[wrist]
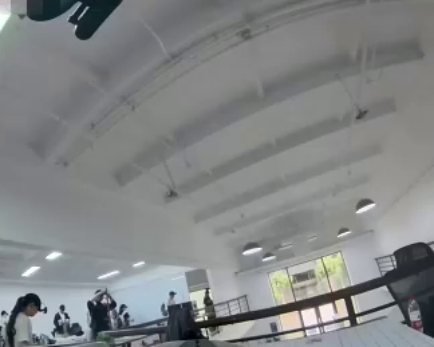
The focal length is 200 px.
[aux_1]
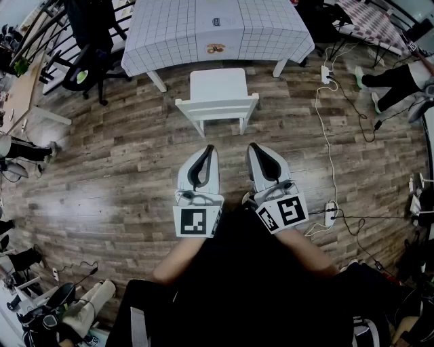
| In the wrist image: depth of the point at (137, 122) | 273 cm |
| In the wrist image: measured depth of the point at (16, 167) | 199 cm |
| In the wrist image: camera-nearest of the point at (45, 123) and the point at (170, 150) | the point at (45, 123) |
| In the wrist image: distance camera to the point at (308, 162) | 465 cm |
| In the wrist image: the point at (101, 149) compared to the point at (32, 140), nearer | the point at (32, 140) |
